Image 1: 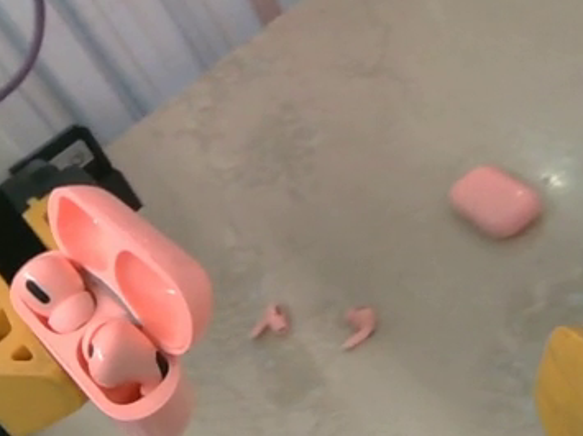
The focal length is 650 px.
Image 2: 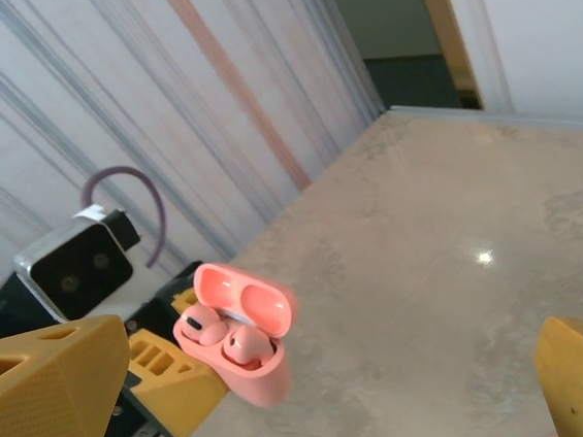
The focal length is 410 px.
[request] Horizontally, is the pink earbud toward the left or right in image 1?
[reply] left
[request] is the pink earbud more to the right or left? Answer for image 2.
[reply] left
